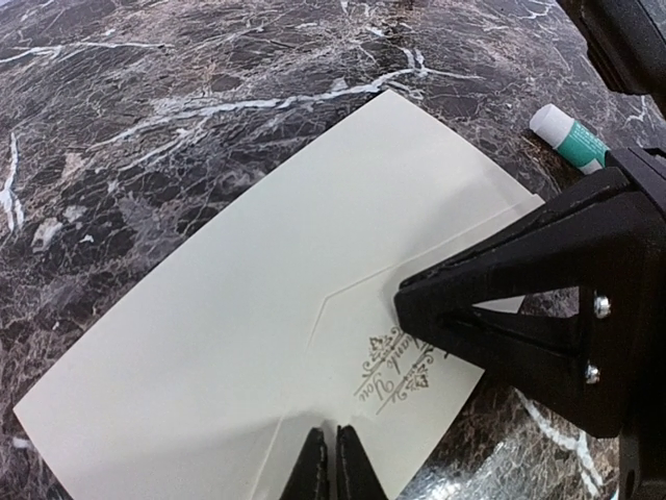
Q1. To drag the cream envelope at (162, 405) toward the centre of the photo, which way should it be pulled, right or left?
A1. right

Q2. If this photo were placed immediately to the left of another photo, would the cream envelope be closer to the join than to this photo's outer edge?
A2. no

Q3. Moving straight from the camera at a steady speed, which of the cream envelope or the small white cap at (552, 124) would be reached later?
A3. the small white cap

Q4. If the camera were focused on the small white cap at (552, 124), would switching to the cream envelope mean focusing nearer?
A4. yes

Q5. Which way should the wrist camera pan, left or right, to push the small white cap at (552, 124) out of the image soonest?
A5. left

